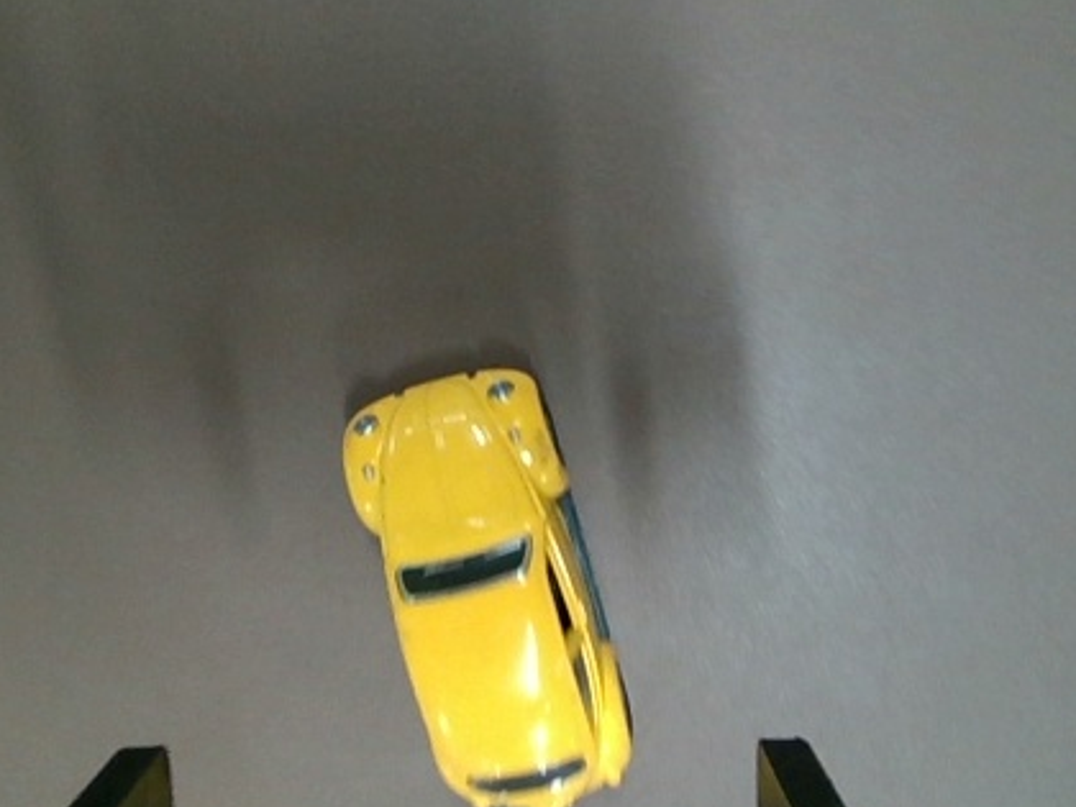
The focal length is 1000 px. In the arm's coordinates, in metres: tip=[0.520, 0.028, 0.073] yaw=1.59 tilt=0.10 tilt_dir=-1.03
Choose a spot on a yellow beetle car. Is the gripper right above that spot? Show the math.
Yellow beetle car: at (490, 587)
Spot straight below the gripper: (492, 668)
Error right in the picture ≈ 0.000 m
Error up in the picture ≈ 0.016 m
Picture right, in the arm's axes = (cos(yaw), sin(yaw)) = (cos(1.59), sin(1.59)) = (-0.019, 1.000)
Picture up, in the arm's axes = (-sin(yaw), cos(yaw)) = (-1.000, -0.019)
Move = error right × picture right + error up × picture up = 0.000 × (-0.019, 1.000) + 0.016 × (-1.000, -0.019) = (-0.016, 0.000) m
Goal = tip + move = (0.520, 0.028) + (-0.016, 0.000) = (0.504, 0.028) m
Length of the move = √((-0.016)² + 0.000²) = 0.016 m
Lined up (within 0.02 m)? 0.016 < 0.02, so yes
